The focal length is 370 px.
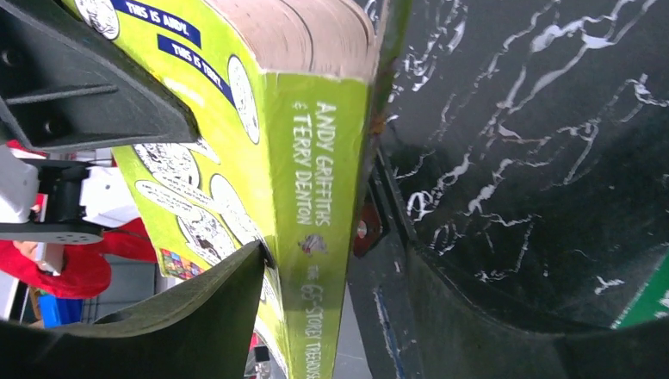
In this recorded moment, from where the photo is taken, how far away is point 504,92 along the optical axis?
27.6 cm

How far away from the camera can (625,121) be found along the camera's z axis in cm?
20.1

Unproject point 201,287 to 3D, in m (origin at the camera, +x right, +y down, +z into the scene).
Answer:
(-0.033, 0.025, 0.093)

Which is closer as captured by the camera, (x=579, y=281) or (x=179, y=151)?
(x=179, y=151)

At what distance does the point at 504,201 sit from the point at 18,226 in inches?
19.38

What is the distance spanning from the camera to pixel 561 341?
1.77 inches

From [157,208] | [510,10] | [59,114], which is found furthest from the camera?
[510,10]

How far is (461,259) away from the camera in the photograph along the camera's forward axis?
302 millimetres

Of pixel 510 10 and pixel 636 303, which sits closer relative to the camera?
pixel 636 303

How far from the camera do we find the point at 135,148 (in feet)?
0.598

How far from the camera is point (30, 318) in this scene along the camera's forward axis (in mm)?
2033

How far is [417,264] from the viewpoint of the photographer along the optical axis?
0.125m

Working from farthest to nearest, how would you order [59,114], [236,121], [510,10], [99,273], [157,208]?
[99,273] → [510,10] → [157,208] → [59,114] → [236,121]

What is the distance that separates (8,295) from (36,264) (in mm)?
1849

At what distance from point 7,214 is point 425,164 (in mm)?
426

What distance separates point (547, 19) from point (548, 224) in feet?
0.447

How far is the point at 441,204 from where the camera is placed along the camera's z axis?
1.074 ft

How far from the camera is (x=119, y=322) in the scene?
0.067 m

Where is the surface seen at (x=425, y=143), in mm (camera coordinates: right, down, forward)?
(86, -43, 352)

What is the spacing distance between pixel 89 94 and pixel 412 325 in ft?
1.036

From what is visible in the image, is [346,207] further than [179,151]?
No

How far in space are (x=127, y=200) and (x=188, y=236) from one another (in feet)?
0.832

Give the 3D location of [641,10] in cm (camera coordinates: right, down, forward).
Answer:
(16.5, -9.6, 19.9)
